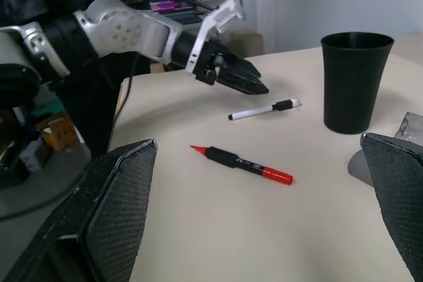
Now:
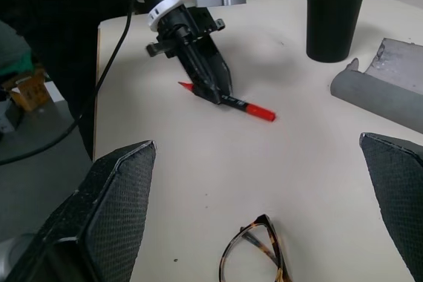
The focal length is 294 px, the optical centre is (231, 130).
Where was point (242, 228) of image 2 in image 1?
out of view
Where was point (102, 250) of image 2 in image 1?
on the gripper
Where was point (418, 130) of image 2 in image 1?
out of view
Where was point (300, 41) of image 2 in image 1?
[319, 109]
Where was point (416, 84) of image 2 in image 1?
out of view
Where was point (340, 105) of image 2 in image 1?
[359, 186]
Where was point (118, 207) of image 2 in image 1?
on the gripper
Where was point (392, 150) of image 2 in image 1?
on the gripper
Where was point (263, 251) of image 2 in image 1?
out of view
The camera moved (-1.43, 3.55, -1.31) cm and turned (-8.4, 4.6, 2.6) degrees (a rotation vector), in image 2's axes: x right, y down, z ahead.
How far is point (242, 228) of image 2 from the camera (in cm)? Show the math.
Same point in image 1: out of view, so can't triangulate
Depth by eye ≈ 21.6 cm
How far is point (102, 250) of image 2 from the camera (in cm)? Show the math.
Same point in image 1: it moves with the camera, so can't triangulate
Depth by eye ≈ 6.2 cm
